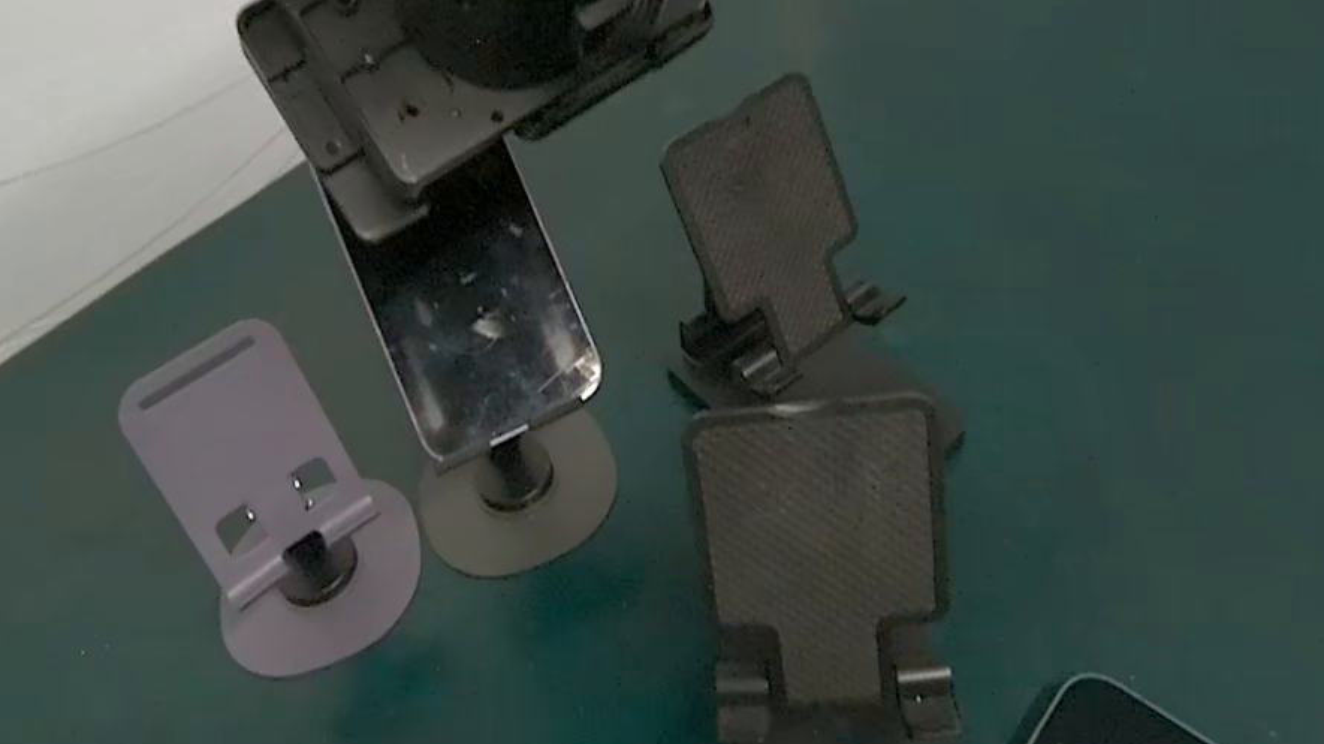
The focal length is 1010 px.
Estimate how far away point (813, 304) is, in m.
0.386
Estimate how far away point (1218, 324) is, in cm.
41.4
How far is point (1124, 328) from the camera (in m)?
0.421
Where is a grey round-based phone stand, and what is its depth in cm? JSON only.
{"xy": [516, 506], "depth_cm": 41.1}
